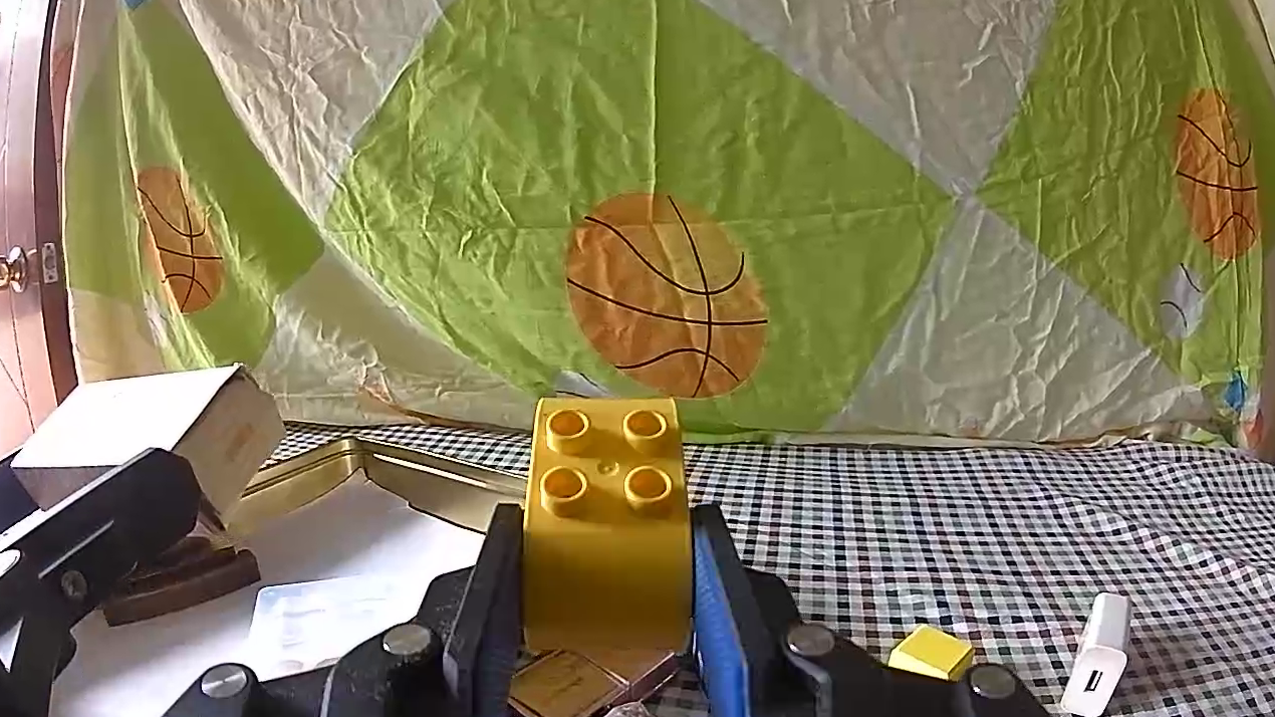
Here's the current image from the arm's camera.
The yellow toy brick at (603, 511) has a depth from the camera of 0.113 m.
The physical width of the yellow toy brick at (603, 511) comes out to 0.031 m.
